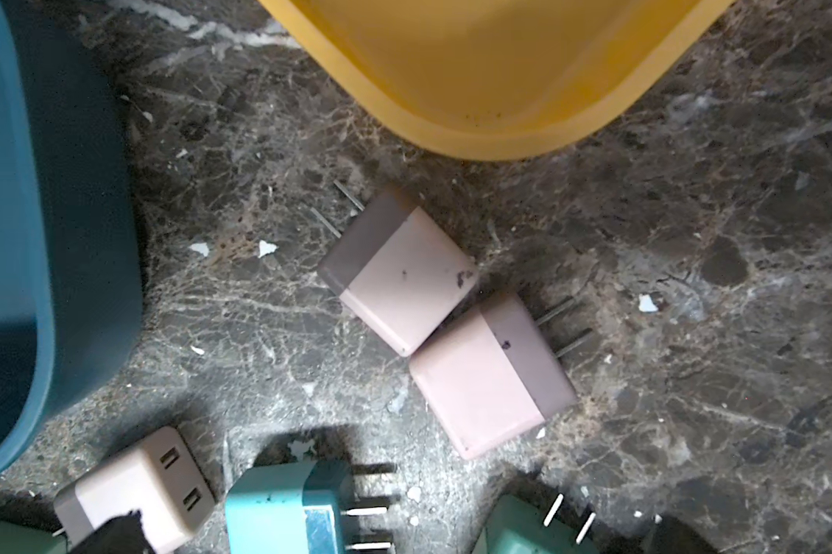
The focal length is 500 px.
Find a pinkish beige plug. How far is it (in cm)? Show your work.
Position in the image: (487, 373)
Opposite edges: (432, 411), (546, 342)
Apparent span = √((546 − 432)² + (411 − 342)²) = 133 px
Real span ≈ 4.5 cm
Distance from the camera = focal length × real span / apparent span = 500 × 4.5 / 133 = 16.9 cm
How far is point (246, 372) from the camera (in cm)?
20.7
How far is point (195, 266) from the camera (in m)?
0.206
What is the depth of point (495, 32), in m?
0.185
